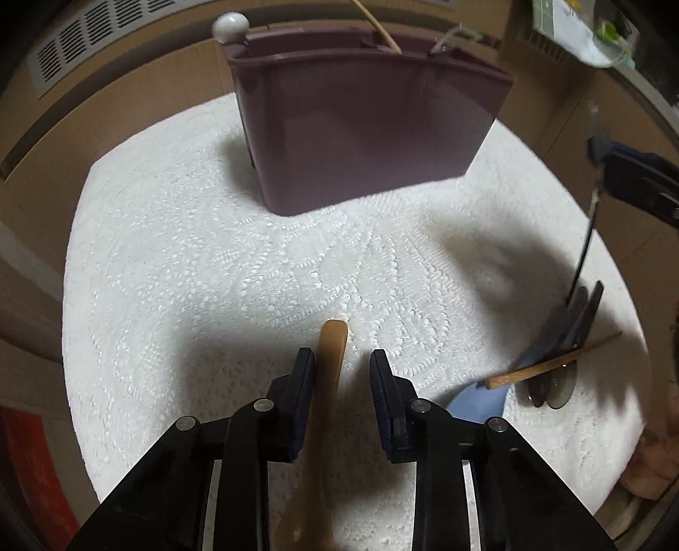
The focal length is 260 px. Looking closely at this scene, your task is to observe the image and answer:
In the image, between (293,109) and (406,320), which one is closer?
(293,109)

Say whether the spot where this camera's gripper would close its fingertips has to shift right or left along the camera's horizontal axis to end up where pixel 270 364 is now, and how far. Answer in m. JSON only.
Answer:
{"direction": "left", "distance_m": 0.036}

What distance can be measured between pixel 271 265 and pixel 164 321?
76 millimetres

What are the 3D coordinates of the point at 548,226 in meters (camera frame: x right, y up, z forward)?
(0.201, 0.057, 0.188)

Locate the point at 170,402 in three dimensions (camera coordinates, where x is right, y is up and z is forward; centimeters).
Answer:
(-9.3, -6.4, 11.1)

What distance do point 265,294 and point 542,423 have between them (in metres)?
0.198

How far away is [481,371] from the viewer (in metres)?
0.130

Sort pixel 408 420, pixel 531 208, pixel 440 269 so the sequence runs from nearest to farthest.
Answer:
pixel 408 420
pixel 440 269
pixel 531 208

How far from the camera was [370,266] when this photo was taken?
154mm

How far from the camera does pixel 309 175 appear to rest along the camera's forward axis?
13.9 cm

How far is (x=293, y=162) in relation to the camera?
0.126 m

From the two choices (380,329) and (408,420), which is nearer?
(408,420)

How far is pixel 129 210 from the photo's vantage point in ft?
0.533

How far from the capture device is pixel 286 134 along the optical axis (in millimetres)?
108

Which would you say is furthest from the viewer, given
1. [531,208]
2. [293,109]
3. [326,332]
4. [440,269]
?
[531,208]

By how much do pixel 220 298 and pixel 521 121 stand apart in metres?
0.833

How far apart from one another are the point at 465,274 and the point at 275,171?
0.434ft

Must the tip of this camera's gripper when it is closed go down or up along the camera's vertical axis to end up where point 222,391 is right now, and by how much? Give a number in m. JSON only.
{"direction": "down", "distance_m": 0.020}

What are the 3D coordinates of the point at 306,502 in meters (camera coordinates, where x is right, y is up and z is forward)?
(-0.016, -0.105, 0.094)

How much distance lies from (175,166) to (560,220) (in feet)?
1.263

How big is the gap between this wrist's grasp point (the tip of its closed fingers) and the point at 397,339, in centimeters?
3.2

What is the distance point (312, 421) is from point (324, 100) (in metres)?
0.150

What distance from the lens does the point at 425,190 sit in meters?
0.187

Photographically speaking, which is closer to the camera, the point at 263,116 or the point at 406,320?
the point at 263,116

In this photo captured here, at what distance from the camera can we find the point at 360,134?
0.124 m

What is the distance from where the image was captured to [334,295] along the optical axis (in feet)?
0.475

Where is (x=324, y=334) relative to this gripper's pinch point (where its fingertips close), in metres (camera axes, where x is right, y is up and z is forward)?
(-0.007, 0.011, -0.002)
